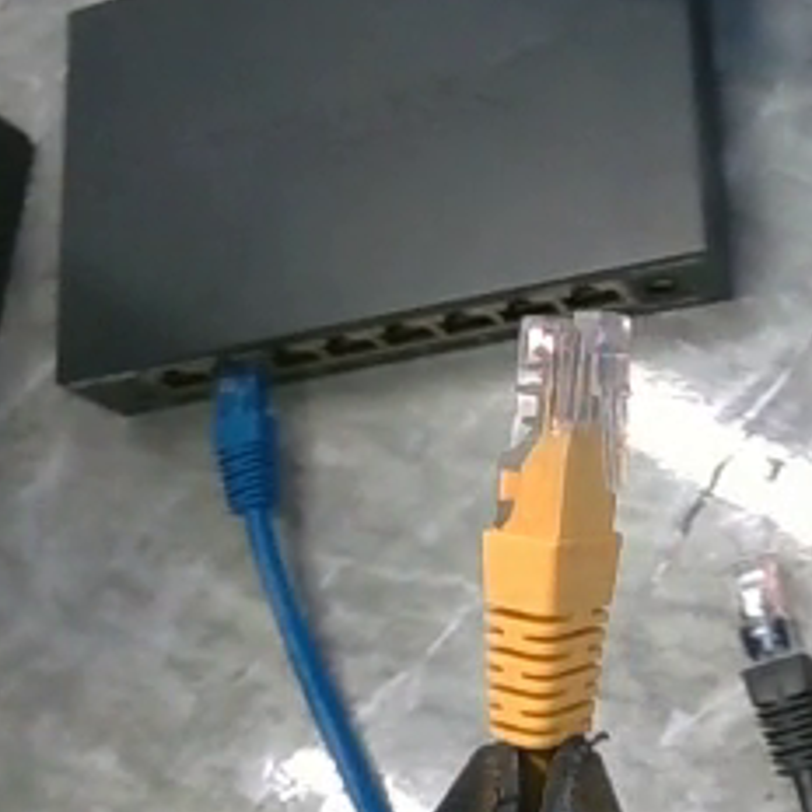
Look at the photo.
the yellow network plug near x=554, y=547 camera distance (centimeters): 13.4
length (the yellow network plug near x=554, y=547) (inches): 1.7
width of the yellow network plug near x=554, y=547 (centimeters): 1.2
